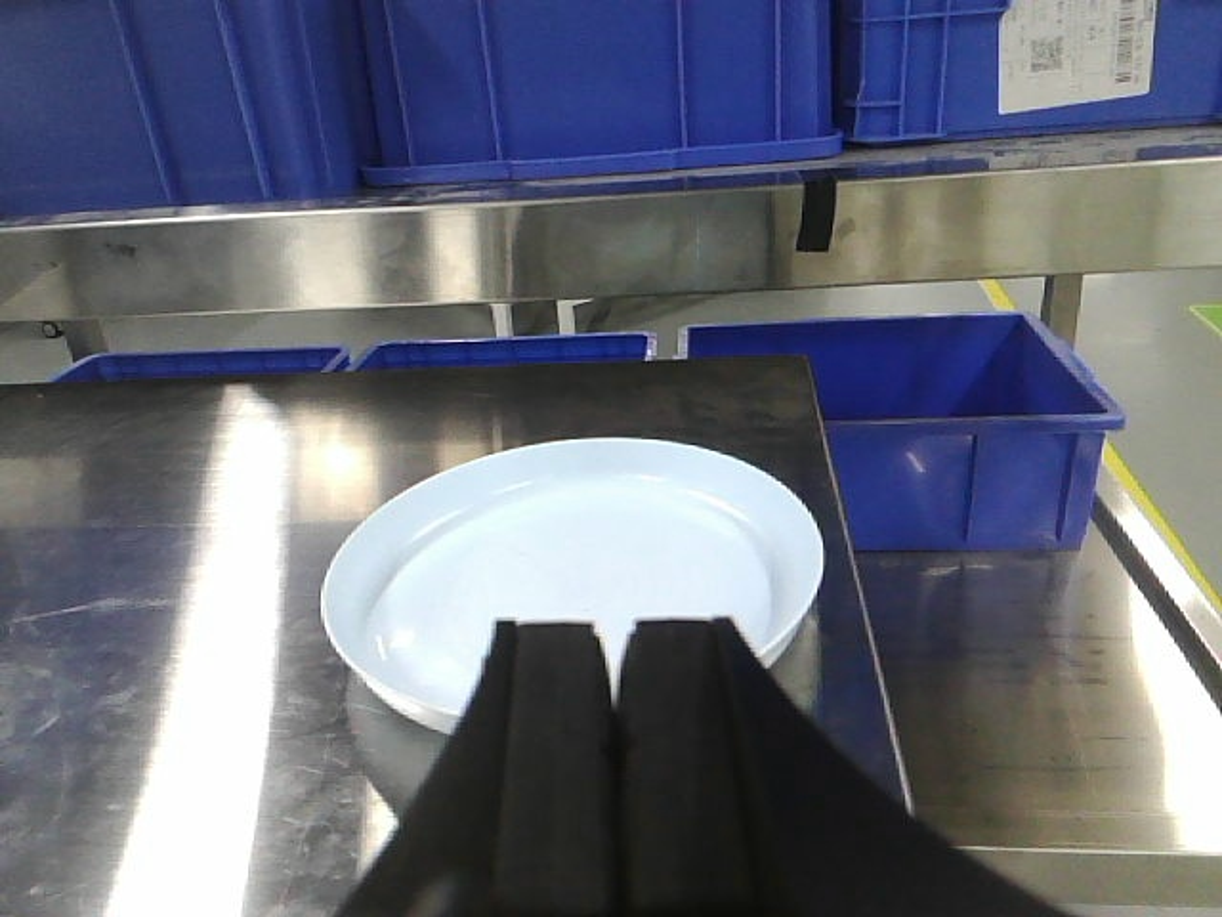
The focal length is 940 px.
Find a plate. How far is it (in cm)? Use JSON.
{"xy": [608, 533], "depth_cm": 39.8}
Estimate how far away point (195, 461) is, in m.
0.498
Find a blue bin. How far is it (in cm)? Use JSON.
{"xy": [923, 75], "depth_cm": 68.7}
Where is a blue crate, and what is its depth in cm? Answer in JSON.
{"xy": [965, 421], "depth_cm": 103.6}
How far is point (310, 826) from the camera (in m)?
0.272
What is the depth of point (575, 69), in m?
0.681
